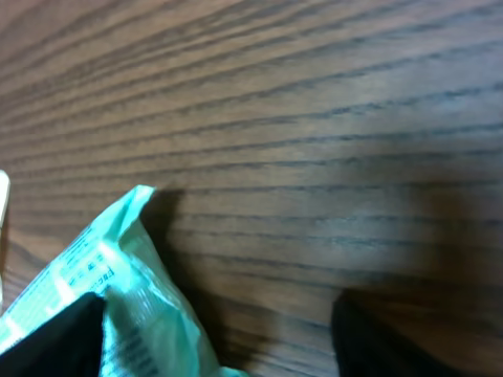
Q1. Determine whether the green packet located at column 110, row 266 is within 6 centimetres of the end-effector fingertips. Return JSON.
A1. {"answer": true}

